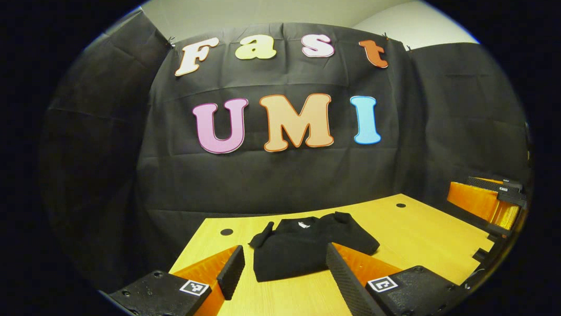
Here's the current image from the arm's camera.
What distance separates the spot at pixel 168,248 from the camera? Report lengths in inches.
Approximately 28.3 in

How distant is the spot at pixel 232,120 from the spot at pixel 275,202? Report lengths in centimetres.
Approximately 50.1 cm

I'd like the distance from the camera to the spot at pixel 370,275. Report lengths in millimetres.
Approximately 70 mm

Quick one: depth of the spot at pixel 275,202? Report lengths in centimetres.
Approximately 77.7 cm

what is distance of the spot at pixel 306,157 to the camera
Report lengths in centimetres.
Approximately 76.7 cm

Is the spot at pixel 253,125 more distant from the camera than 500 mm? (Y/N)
Y

